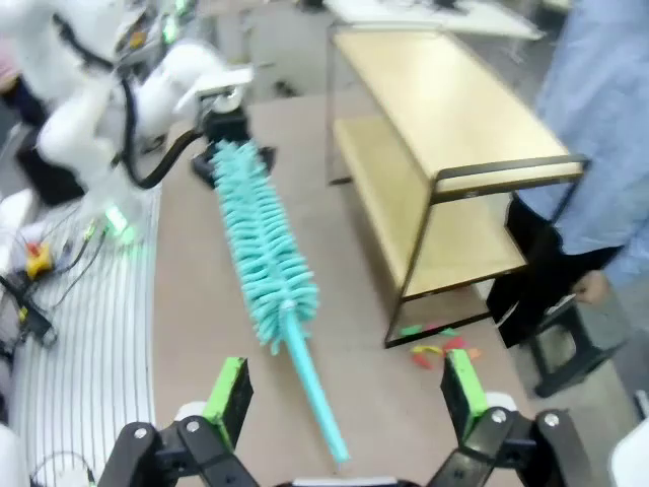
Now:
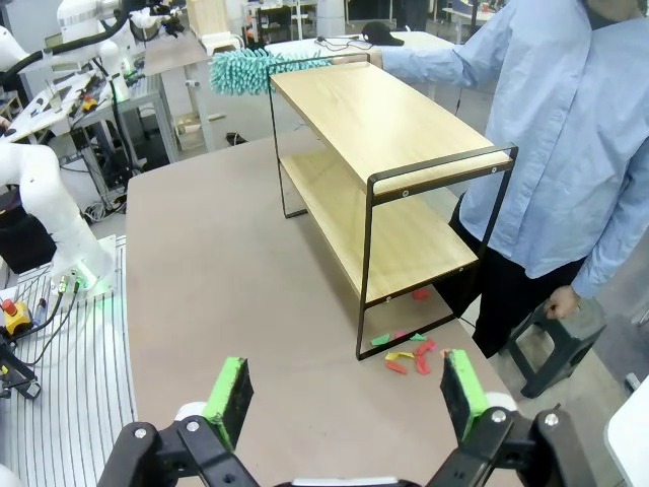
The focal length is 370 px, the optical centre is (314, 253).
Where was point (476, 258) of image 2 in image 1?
[525, 262]
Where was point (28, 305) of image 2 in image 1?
[54, 246]
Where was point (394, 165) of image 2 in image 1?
[462, 161]
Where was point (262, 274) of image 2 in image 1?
[297, 241]
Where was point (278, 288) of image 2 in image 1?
[312, 259]
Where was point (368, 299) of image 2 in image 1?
[408, 293]
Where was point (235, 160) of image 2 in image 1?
[283, 114]
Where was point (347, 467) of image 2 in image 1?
[357, 457]
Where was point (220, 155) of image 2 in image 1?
[268, 107]
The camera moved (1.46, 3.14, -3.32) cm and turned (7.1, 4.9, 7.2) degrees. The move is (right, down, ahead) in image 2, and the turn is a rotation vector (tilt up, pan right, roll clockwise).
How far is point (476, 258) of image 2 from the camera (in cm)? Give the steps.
Same point in image 1: (525, 262)
Lens distortion: too large to triangulate
Depth ≈ 49.3 cm
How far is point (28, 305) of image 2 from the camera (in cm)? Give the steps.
Same point in image 1: (54, 246)
Lens distortion: too large to triangulate
Depth ≈ 92.4 cm
